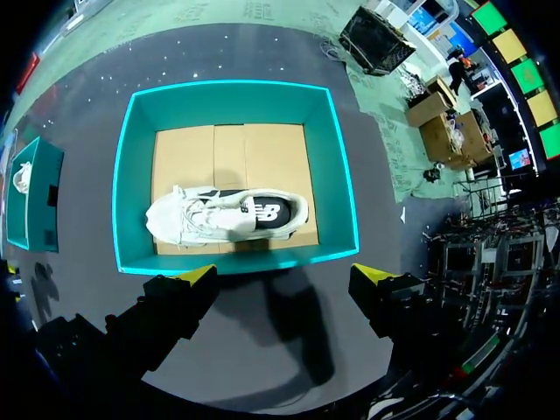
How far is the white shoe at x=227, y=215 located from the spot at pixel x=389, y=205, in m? That's roughly 0.44 m.
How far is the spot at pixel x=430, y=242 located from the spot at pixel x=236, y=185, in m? That's roughly 2.11 m.
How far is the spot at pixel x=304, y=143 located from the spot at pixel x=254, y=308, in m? That's roughly 0.39 m.
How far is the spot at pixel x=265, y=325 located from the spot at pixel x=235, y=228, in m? That's roughly 0.24 m.
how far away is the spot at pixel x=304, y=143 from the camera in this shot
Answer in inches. That's 17 in.
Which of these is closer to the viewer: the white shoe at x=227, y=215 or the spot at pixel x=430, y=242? The white shoe at x=227, y=215, I think.
